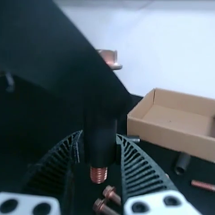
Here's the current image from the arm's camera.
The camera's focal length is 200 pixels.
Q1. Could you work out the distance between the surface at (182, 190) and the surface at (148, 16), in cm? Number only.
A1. 27.3

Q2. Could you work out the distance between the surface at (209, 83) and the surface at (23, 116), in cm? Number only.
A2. 32.0

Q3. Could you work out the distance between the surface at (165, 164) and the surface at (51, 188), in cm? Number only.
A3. 19.3

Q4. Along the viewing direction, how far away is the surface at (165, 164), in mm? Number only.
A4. 248

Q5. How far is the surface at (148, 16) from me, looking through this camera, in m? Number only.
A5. 0.345

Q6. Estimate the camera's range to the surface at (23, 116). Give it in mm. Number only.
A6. 354

